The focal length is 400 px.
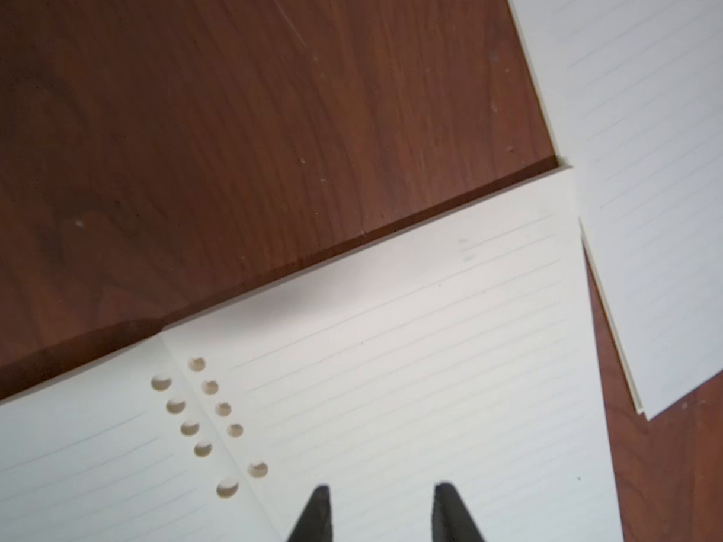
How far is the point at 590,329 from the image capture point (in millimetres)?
160

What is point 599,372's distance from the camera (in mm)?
168

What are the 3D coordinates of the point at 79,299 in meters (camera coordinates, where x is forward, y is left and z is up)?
(0.140, 0.093, -0.009)

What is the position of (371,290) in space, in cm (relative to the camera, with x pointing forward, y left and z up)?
(14.6, -0.4, -0.7)

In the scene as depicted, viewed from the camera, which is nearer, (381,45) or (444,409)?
(381,45)

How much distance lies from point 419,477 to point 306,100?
151 mm

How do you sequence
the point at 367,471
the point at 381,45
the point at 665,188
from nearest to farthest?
the point at 381,45 < the point at 665,188 < the point at 367,471

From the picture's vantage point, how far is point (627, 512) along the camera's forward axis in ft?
0.654

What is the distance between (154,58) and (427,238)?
0.099 metres

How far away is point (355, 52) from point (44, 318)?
13.1 cm

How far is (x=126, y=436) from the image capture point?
6.11 inches

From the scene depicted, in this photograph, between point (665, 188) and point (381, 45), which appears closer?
point (381, 45)

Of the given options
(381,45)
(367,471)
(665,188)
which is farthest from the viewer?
(367,471)

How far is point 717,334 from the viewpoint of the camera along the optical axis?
0.168 meters

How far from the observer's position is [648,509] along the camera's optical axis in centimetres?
20.1

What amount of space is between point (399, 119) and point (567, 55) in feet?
0.196

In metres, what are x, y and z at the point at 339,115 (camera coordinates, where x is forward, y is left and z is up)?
(0.129, 0.006, 0.047)

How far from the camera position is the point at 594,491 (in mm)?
191

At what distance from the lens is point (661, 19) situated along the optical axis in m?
0.126

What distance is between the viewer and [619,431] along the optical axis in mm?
181

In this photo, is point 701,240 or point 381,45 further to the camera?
point 701,240

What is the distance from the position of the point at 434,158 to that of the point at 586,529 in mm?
197

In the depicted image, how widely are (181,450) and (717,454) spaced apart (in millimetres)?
258
